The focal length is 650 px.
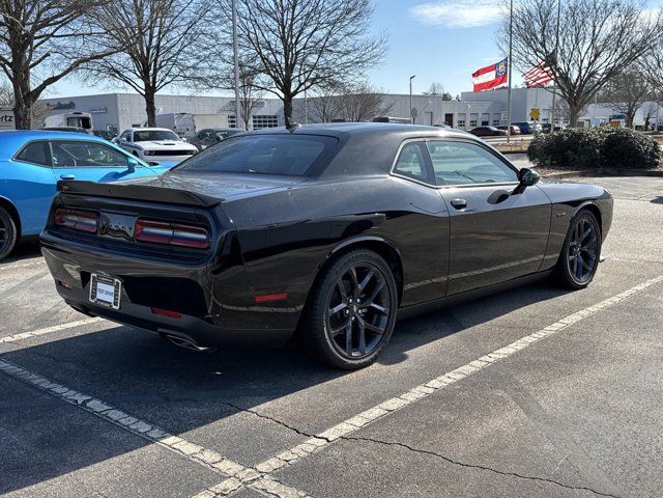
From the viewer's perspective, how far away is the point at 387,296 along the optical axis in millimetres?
4102

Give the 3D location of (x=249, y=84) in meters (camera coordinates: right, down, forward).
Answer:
(-3.80, -7.58, 30.05)

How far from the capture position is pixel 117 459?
9.62 ft

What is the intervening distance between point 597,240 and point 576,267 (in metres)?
0.40

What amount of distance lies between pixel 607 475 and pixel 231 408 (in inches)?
73.1

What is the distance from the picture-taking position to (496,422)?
3.30 metres

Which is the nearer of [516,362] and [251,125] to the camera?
[516,362]

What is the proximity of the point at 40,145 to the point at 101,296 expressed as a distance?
4.92m

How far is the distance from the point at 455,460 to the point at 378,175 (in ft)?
6.29

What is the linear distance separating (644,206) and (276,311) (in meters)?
10.4

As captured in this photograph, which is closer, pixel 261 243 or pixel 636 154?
pixel 261 243

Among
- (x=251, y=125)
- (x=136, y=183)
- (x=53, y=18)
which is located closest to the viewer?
(x=136, y=183)

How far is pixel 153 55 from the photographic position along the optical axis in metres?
28.5

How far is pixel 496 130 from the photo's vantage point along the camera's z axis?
6288cm

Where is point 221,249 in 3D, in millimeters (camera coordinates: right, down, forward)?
(-547, 3, 3227)

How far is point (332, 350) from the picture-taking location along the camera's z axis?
380 centimetres

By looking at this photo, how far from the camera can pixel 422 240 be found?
13.9 ft

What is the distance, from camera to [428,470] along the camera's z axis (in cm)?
284

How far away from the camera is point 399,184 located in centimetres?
423

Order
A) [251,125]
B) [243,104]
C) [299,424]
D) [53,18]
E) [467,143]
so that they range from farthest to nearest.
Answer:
1. [251,125]
2. [243,104]
3. [53,18]
4. [467,143]
5. [299,424]

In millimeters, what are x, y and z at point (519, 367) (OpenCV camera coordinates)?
(1177, 743, 4074)

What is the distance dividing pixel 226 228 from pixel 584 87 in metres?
33.4
